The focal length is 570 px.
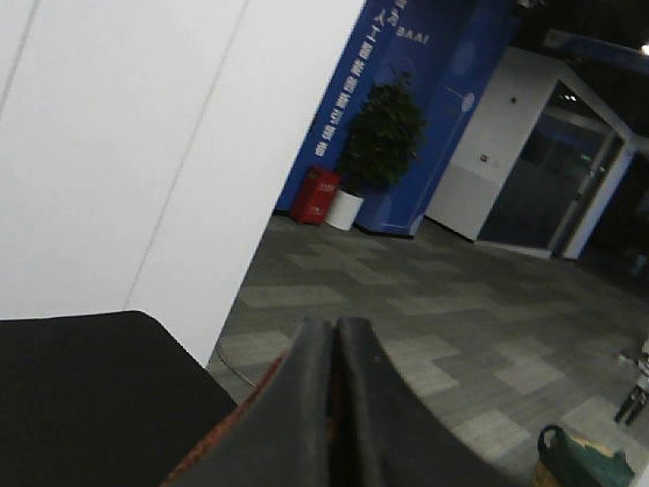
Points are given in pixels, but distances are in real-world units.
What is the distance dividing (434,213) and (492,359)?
408.9 centimetres

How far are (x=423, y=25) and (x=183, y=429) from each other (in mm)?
5562

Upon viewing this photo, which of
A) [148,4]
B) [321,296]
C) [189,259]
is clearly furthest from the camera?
[321,296]

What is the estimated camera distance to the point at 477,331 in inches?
179.19

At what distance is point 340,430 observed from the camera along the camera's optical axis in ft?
0.337

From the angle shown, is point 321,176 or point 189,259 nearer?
point 189,259

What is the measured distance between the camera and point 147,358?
1.224 metres

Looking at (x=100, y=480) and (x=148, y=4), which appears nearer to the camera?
(x=100, y=480)

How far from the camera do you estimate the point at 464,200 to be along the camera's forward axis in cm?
770.3

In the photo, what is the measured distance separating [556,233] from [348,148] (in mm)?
3806

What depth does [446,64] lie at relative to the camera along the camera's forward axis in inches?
250.36

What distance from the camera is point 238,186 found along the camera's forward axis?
1.495m

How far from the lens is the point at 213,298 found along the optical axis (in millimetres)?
1660

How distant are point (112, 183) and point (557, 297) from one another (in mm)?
6264

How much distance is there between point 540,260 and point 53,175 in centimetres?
800.0

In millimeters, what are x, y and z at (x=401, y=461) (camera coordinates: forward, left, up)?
(71, -9, -26)

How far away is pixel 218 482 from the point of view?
0.217ft

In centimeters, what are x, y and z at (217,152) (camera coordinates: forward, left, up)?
(137.6, 25.8, 22.1)

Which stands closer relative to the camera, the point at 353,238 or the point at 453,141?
the point at 353,238

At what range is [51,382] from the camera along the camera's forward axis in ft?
3.408

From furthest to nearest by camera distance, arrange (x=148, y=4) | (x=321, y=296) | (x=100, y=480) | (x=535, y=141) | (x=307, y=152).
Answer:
(x=535, y=141)
(x=307, y=152)
(x=321, y=296)
(x=148, y=4)
(x=100, y=480)

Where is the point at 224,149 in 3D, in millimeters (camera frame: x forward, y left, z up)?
(1392, 244, 229)

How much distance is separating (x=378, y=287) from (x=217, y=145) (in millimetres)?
3459
